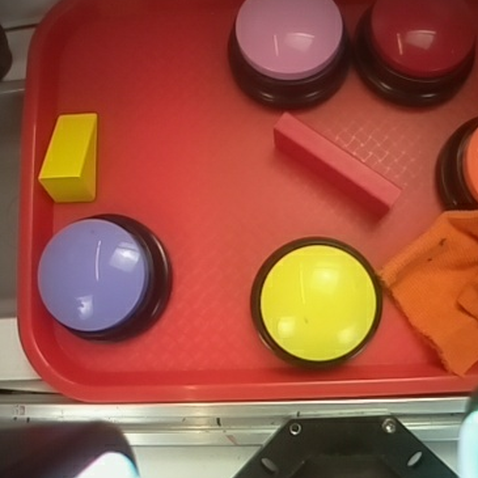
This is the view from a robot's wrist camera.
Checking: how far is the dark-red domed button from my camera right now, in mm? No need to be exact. about 285 millimetres
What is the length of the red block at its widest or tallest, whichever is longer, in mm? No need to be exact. about 93 millimetres
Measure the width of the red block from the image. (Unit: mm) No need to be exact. about 24 millimetres
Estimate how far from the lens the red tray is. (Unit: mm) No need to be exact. about 315 millimetres
